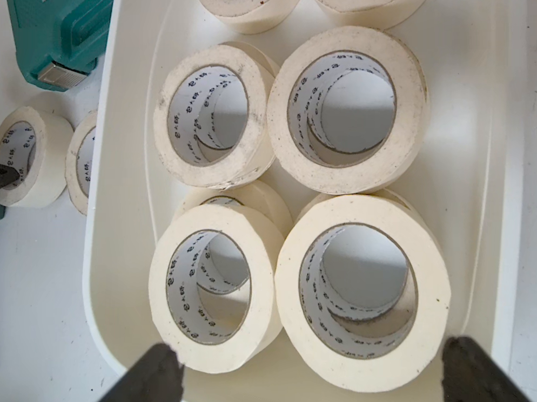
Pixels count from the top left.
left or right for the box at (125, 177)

left

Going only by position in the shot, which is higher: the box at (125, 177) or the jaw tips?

the box at (125, 177)

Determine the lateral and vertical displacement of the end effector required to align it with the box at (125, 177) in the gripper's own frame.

7 in to the left, 3 in down

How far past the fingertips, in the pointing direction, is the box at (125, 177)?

9 in

